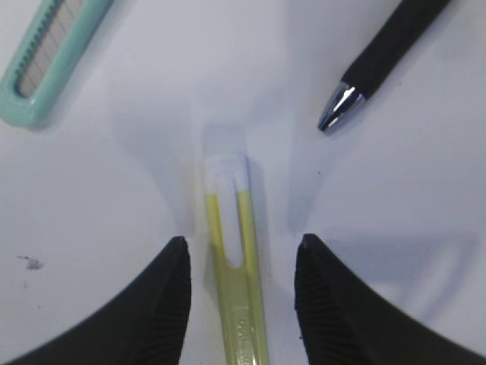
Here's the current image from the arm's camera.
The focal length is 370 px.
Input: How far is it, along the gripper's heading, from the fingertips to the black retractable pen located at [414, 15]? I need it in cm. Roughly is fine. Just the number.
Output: 2
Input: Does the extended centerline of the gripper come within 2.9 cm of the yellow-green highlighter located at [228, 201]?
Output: Yes.
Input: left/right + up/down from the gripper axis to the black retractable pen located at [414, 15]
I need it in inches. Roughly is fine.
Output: right: 2, then up: 3
